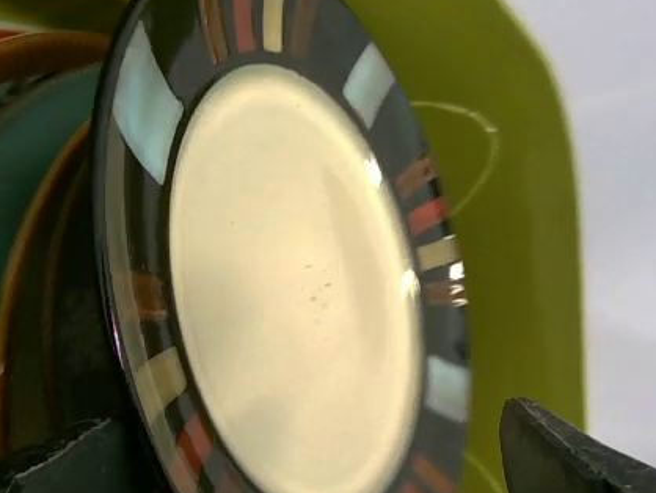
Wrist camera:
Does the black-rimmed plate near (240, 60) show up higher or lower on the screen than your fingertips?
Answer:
higher
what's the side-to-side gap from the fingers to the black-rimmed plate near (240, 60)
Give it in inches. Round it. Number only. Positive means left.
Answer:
1
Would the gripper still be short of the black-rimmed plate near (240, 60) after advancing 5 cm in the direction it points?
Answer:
yes
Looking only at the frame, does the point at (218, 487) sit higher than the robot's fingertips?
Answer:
no
